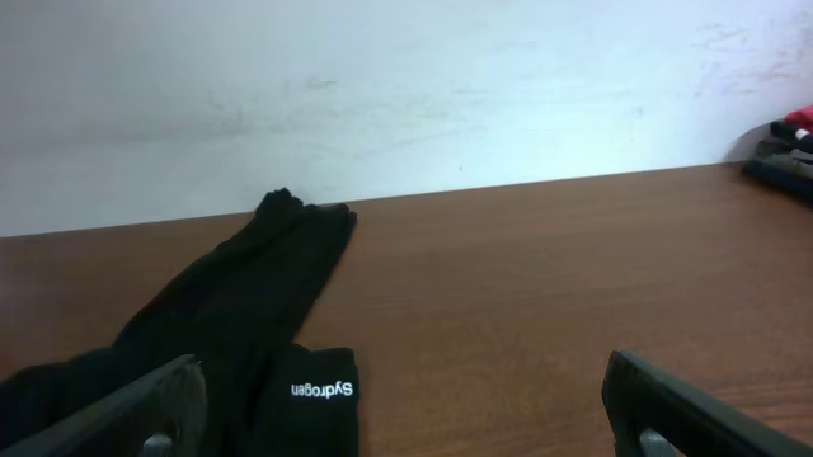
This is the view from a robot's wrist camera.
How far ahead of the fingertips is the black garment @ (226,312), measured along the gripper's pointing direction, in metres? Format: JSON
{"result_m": 0.233}
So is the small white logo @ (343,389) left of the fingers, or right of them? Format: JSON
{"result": "left"}
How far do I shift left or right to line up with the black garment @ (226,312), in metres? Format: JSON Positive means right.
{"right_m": -0.165}
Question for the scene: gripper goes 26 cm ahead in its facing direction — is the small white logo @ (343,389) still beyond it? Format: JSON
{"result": false}
